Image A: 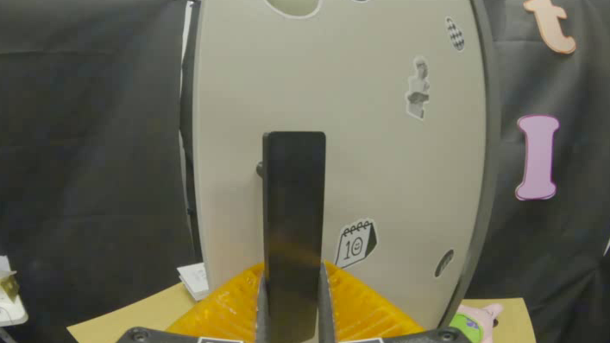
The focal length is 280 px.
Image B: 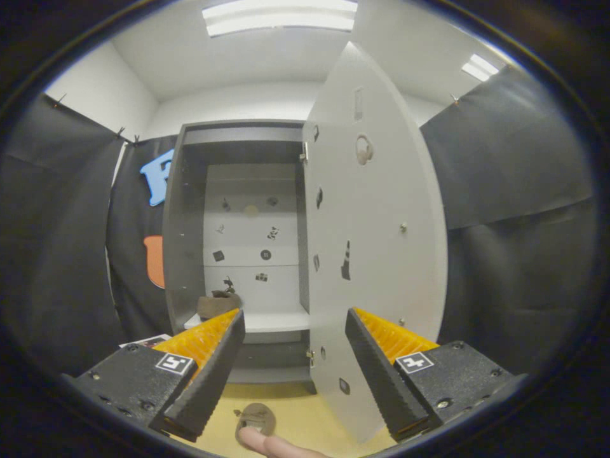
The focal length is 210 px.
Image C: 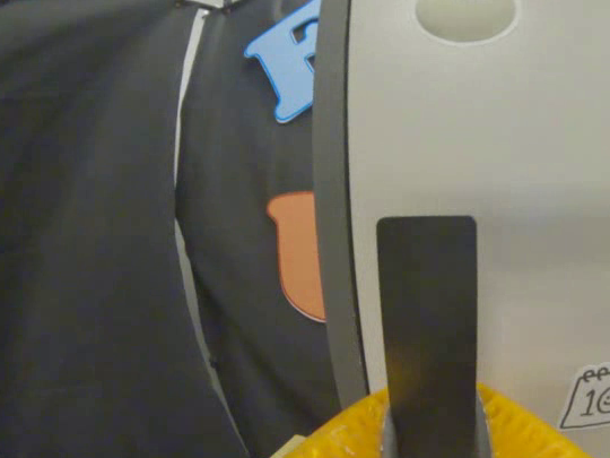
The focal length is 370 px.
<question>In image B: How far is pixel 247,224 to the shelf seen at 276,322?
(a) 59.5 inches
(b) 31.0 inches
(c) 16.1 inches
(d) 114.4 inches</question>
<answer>(c) 16.1 inches</answer>
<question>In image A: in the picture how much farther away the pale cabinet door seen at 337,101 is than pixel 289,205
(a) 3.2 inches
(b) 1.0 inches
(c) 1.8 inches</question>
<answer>(c) 1.8 inches</answer>
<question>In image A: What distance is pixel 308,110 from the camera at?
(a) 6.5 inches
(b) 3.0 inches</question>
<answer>(a) 6.5 inches</answer>
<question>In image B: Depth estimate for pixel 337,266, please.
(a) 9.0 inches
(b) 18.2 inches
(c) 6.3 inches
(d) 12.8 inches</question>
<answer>(d) 12.8 inches</answer>
